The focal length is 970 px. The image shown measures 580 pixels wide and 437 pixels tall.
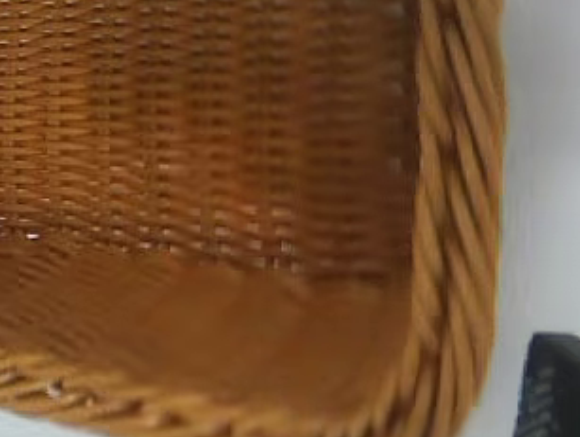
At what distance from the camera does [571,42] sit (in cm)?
31.7

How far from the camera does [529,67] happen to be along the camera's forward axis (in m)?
0.323

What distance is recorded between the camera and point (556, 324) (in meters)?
0.322

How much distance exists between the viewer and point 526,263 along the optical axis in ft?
1.072

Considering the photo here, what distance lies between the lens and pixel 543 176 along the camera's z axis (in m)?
0.323
